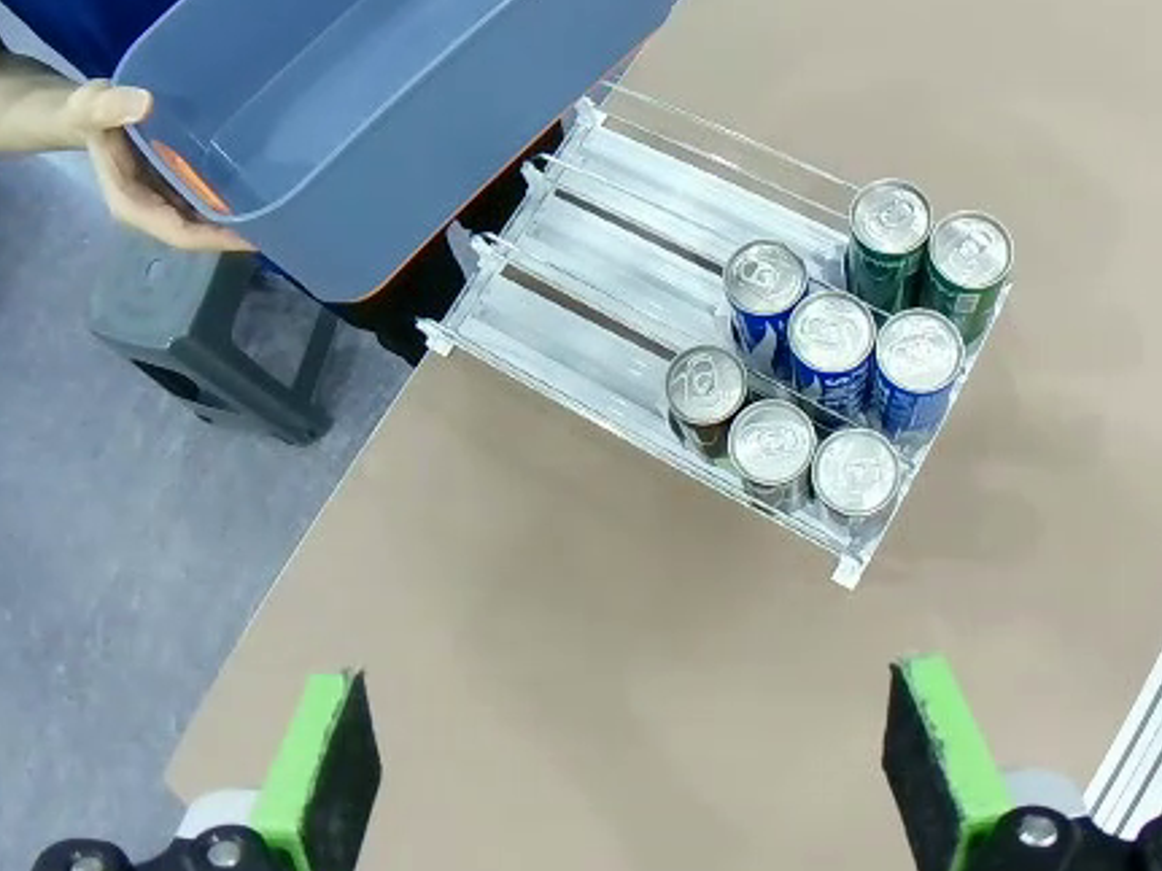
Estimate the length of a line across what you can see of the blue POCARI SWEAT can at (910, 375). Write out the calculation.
Actual span ≈ 5.0 cm
Opposite edges: (874, 372), (958, 379)
Apparent span = √((958 - 874)² + (379 - 372)²) = 84 px
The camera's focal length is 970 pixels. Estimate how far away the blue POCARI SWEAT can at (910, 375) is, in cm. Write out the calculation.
Depth = focal length · actual span / apparent span = 970 · 5.0 / 84 = 57.7 cm
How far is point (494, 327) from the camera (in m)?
0.758
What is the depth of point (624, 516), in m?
0.698
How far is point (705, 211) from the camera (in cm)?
75.3
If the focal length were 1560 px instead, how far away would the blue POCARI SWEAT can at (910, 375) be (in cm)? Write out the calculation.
Depth = focal length · actual span / apparent span = 1560 · 5.0 / 84 = 92.9 cm
